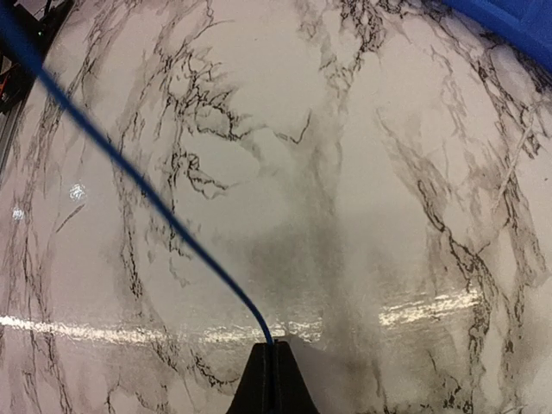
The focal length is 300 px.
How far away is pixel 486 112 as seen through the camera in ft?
0.335

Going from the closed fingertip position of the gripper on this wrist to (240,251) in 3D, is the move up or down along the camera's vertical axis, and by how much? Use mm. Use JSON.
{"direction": "up", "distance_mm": 34}

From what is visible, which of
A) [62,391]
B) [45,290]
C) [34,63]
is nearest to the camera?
[62,391]

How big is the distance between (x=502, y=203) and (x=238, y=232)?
0.105 meters

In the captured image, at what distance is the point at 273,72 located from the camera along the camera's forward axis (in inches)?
5.37

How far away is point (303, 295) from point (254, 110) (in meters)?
0.083

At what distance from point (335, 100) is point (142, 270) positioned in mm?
113

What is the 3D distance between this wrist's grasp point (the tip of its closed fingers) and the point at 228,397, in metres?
0.026

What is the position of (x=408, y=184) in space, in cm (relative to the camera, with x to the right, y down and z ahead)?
(5.2, -0.8, 10.3)

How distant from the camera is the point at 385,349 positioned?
0.088 meters

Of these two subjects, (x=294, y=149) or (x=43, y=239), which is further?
(x=43, y=239)

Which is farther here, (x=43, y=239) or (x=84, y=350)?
(x=43, y=239)

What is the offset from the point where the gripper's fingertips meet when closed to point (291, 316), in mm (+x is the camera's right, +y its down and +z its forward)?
(7, -12, 6)

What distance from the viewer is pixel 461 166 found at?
0.325ft

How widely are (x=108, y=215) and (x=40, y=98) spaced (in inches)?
7.31

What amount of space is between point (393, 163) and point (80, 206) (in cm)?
16.0

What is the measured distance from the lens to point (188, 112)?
0.143 metres

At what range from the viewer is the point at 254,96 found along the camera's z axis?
13.4 centimetres

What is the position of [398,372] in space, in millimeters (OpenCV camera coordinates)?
(44, 57, 84)

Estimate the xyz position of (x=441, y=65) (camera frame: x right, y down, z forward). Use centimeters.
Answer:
(8.2, -6.6, 11.4)

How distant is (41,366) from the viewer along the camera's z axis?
0.397 ft

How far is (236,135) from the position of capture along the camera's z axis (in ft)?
0.425

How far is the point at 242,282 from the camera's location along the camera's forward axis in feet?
0.355

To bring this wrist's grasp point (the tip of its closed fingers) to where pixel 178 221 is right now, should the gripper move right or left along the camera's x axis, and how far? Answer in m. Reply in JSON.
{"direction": "left", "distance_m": 0.040}

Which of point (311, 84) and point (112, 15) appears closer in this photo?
point (311, 84)

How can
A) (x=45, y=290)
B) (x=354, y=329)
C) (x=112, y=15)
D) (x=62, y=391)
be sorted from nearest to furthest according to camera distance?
(x=354, y=329) < (x=62, y=391) < (x=45, y=290) < (x=112, y=15)

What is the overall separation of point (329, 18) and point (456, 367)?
0.571ft
